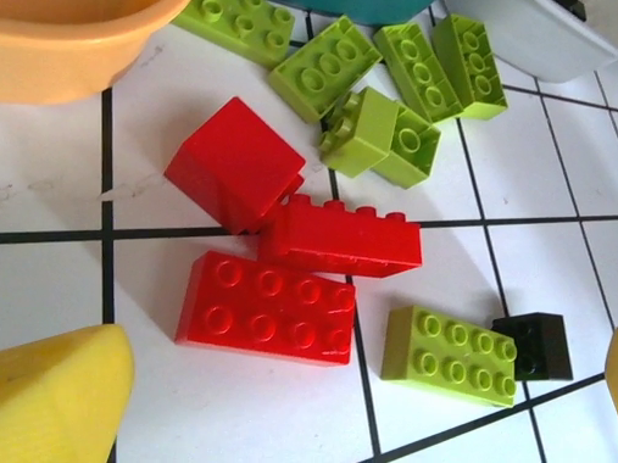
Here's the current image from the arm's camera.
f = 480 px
To get the small black brick at (535, 346) out of the picture by the longest sideways route, do I slide it left or right? Answer: Left.
Going to the small black brick at (535, 346) and then back again, does the gripper move rightward first, in the camera's view? Answer: Yes.
